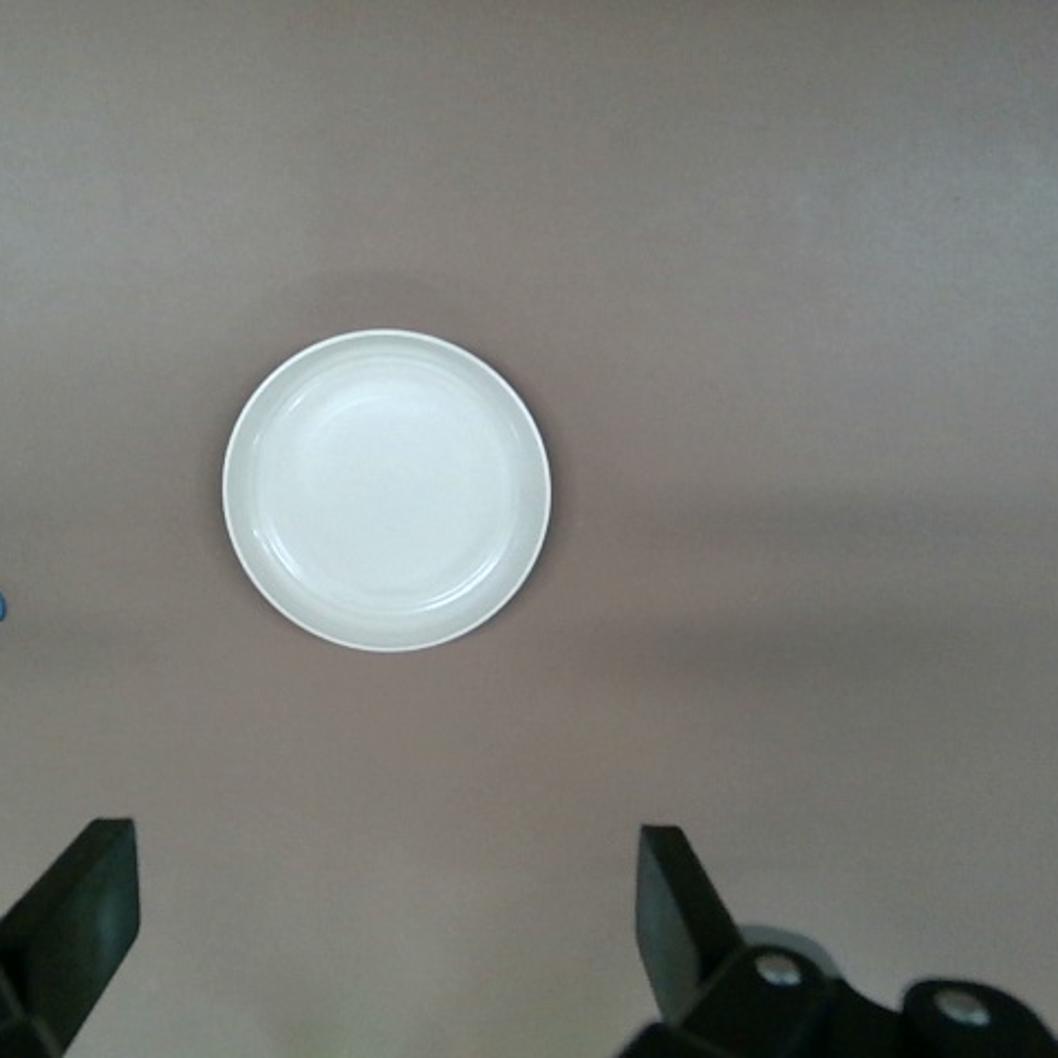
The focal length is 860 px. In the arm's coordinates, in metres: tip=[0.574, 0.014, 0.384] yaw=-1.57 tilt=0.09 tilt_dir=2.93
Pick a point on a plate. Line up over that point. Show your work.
Plate: at (389, 494)
Going straight down, the gripper lands at: (439, 500)
Offset right in the picture ≈ -0.032 m
Offset up in the picture ≈ 0.004 m
Picture right, in the arm's axes = (cos(yaw), sin(yaw)) = (cos(-1.57), sin(-1.57)) = (0.001, -1.000)
Picture up, in the arm's axes = (-sin(yaw), cos(yaw)) = (1.000, 0.001)
Move = offset right × picture right + offset up × picture up = -0.032 × (0.001, -1.000) + 0.004 × (1.000, 0.001) = (0.004, 0.032) m
New position = tip + move = (0.574, 0.014) + (0.004, 0.032) = (0.578, 0.046) m
Length of the move = √(0.004² + 0.032²) = 0.032 m
Lined up already (within 0.02 m)? 0.032 ≥ 0.02, so no
